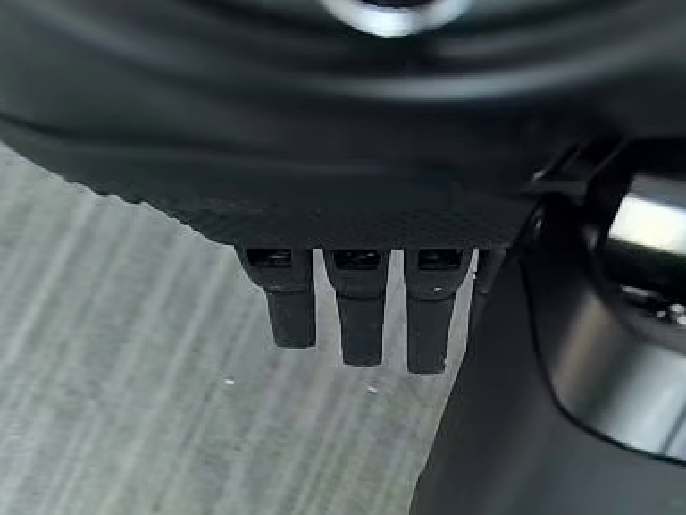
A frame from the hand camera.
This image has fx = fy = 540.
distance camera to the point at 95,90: 5.2cm
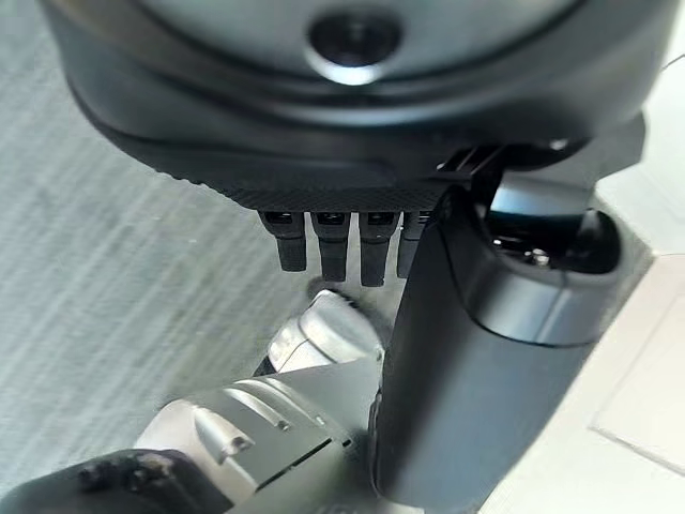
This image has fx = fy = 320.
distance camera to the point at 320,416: 12.8cm
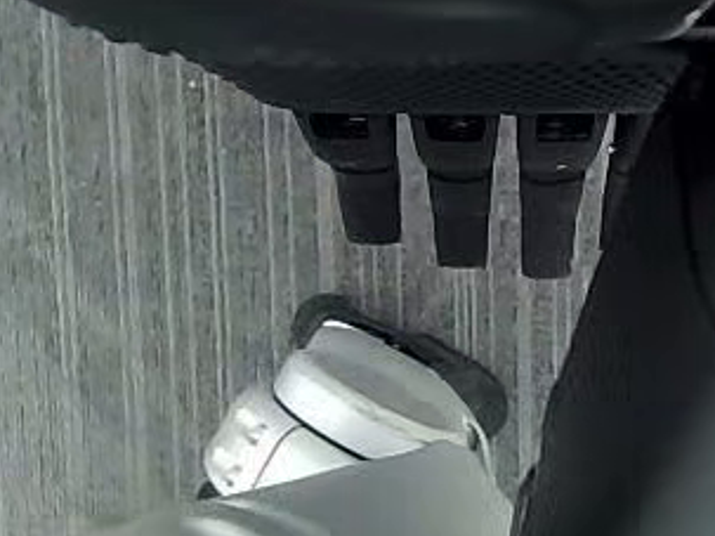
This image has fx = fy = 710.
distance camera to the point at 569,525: 7.6cm
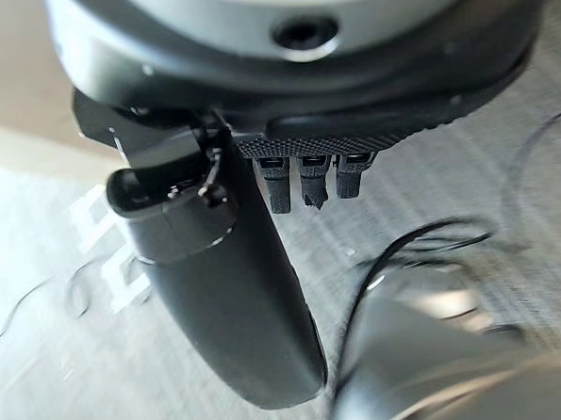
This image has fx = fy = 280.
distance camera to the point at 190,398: 74.3cm
